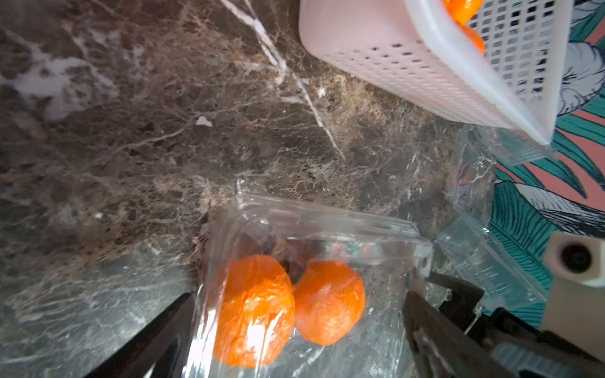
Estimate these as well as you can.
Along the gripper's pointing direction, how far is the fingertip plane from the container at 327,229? 9.9 cm
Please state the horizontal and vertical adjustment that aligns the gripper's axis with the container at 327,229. right by 2.8 cm, down by 3.9 cm
